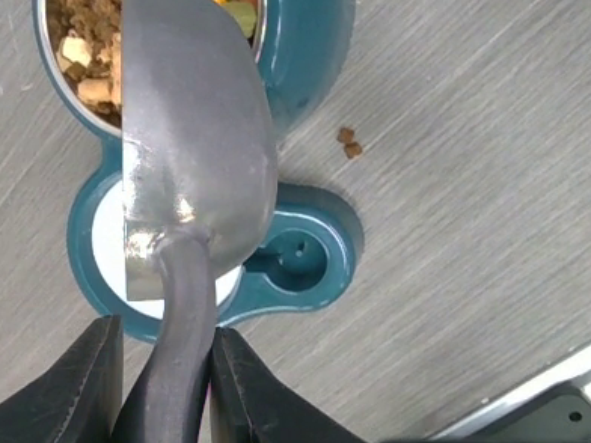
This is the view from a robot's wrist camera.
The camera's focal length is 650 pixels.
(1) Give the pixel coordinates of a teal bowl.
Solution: 317,3
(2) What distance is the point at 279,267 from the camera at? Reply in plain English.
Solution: From the lens, the point at 279,267 is about 35.7 cm away.
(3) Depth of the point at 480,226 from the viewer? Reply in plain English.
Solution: From where the picture was taken, the point at 480,226 is about 36.5 cm away.
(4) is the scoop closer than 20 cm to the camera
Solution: yep
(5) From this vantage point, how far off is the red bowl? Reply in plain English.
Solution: This photo doesn't show any red bowl.
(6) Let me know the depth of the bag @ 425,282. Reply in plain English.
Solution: I can't find the bag in this picture.
